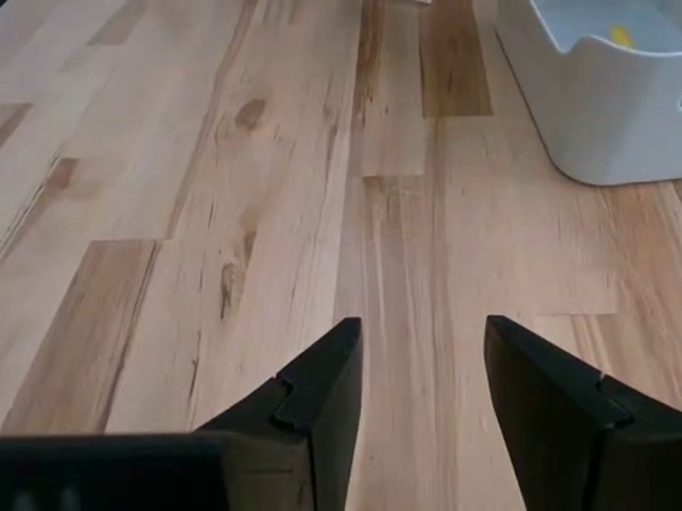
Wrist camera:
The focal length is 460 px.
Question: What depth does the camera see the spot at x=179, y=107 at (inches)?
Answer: approximately 12.4 inches

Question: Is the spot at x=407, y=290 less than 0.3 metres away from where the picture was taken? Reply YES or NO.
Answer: YES

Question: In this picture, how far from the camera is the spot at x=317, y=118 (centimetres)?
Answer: approximately 29.0 centimetres

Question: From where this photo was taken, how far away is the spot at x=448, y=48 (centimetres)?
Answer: approximately 32.0 centimetres

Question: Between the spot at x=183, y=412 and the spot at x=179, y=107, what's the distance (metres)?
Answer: approximately 0.208 metres

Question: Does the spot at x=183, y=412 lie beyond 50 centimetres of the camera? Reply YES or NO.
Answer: NO

